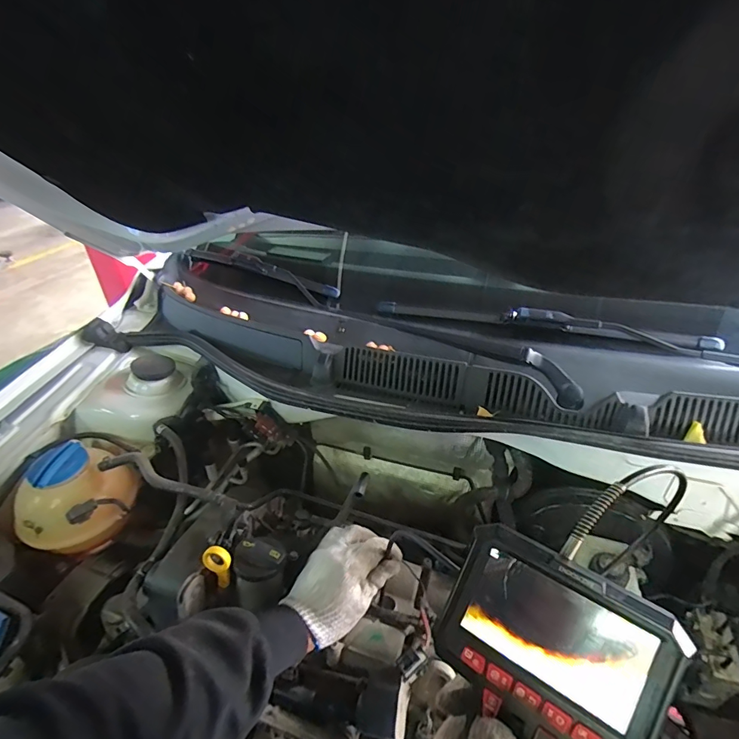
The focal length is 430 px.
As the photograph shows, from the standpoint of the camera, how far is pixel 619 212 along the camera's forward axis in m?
0.355

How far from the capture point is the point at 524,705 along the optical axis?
0.255 meters

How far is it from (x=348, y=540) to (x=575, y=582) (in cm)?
33.7

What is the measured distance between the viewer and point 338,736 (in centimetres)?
46.6

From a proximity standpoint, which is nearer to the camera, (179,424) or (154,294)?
(179,424)

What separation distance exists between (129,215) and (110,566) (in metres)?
0.759

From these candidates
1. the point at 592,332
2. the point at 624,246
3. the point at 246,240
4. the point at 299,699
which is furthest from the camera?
the point at 246,240

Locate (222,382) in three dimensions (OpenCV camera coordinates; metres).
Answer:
(-0.287, 0.025, 0.832)

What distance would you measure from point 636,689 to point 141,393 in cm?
80.5

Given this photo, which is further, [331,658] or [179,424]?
[179,424]

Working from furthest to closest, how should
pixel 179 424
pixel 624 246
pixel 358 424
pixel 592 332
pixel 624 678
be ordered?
1. pixel 358 424
2. pixel 179 424
3. pixel 592 332
4. pixel 624 246
5. pixel 624 678

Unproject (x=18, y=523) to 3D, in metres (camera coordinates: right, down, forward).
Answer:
(-0.510, 0.224, 0.619)

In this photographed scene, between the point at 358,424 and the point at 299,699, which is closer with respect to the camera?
the point at 299,699

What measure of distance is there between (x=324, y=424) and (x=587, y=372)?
1.794 ft

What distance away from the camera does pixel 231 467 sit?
85.5 cm

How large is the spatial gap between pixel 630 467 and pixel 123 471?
2.549ft

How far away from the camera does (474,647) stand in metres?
0.273

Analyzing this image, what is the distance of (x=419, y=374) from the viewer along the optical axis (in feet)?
2.187

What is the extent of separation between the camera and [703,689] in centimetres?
59.6

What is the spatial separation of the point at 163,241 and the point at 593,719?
77.1cm

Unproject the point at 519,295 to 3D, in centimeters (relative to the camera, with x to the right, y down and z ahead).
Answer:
(26.6, -13.1, 75.8)

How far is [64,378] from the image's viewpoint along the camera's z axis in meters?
0.823

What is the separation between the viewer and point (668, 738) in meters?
0.619
